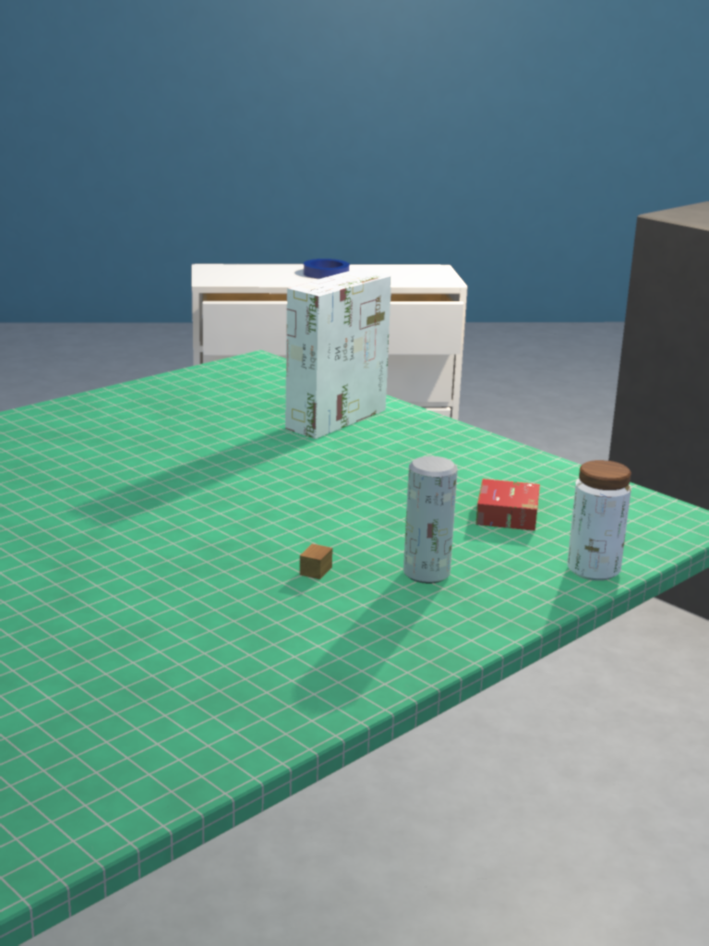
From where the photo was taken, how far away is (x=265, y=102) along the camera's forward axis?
4706 millimetres

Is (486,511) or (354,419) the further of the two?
(354,419)

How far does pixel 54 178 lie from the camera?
472.1cm

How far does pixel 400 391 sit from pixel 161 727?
185.6cm

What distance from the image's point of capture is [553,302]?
5142mm

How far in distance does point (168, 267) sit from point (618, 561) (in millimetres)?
3726

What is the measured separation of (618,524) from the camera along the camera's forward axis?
140.1 centimetres

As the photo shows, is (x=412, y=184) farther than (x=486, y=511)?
Yes

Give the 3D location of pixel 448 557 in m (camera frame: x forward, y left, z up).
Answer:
(1.404, -0.103, -0.093)

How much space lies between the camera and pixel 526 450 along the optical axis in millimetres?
1795

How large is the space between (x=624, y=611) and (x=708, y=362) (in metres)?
1.440

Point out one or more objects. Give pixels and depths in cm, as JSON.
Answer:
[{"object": "box", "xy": [336, 351], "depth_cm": 179.2}, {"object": "can", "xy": [429, 519], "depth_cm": 137.5}]

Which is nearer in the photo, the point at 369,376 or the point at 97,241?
the point at 369,376

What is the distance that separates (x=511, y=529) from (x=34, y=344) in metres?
3.445

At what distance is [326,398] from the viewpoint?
1802 millimetres

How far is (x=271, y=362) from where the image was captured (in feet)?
6.986

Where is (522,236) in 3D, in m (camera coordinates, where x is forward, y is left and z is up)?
(5.020, -0.660, 0.932)

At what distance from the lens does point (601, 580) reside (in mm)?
1430
